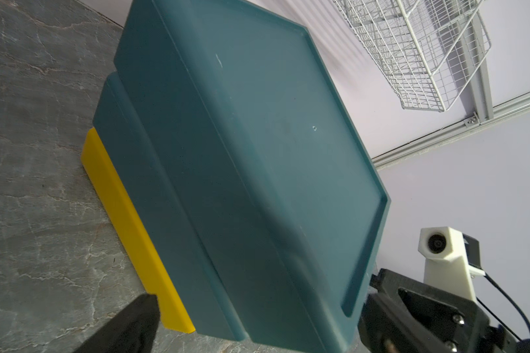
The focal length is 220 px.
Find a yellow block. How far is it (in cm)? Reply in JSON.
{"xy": [96, 160], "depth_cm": 21.4}
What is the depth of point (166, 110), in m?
0.127
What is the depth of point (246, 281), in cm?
13.1
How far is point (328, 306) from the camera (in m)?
0.110
